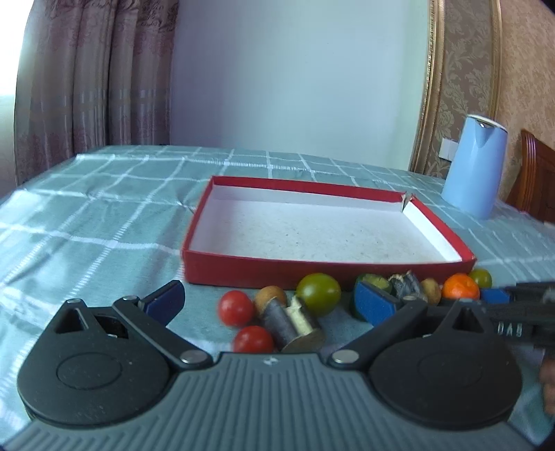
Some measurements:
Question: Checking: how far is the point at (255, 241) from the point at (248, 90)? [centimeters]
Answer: 107.2 centimeters.

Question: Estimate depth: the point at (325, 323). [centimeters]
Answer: 19.1 centimeters.

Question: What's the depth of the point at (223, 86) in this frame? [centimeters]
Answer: 114.2 centimeters.

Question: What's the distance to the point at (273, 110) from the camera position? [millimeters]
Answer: 1153 millimeters.

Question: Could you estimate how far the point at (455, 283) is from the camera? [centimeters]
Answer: 20.0 centimeters.

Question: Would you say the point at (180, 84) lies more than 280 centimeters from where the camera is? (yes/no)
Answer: No.

